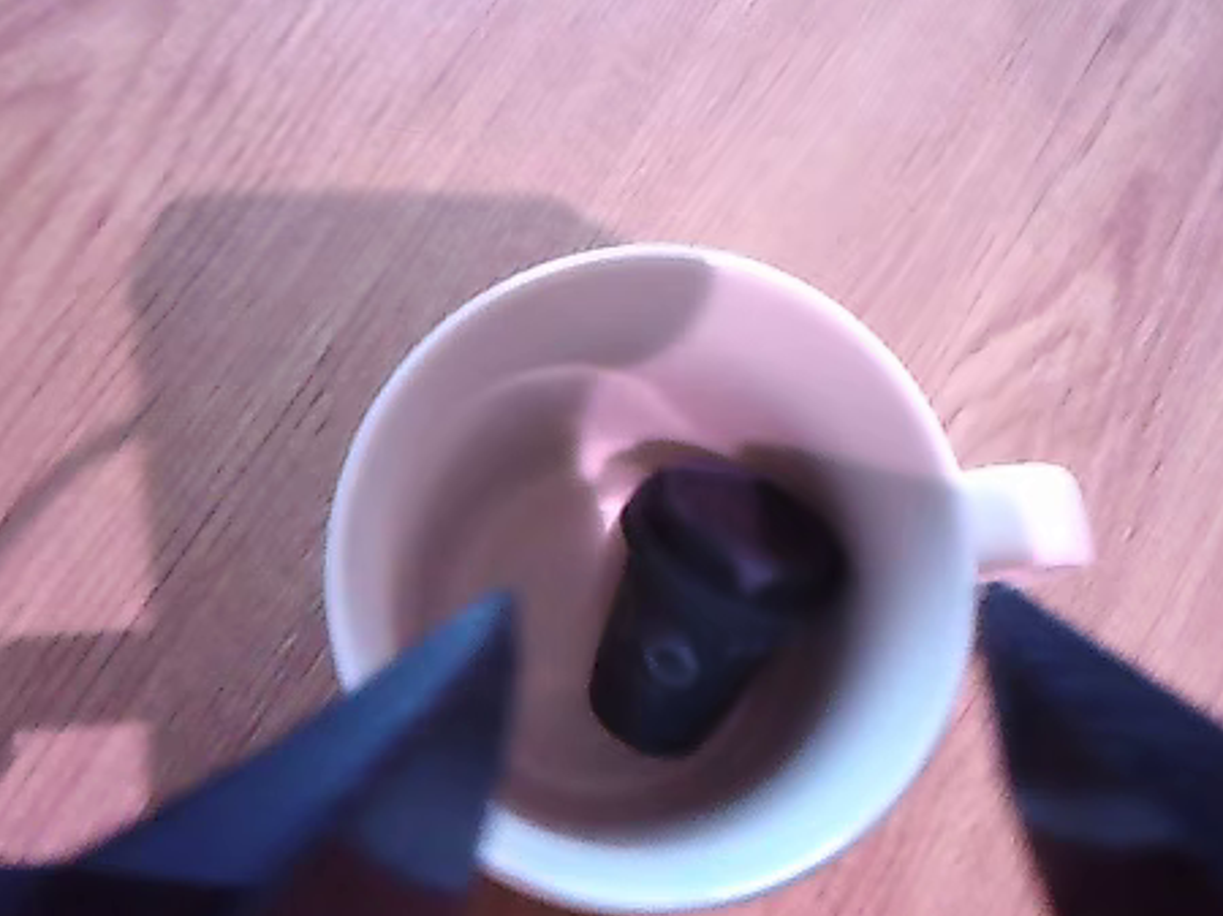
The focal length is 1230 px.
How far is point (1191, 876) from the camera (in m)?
0.085
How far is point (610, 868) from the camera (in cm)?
14.6
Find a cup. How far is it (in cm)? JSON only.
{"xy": [610, 368], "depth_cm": 19.2}
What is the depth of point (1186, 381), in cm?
26.2
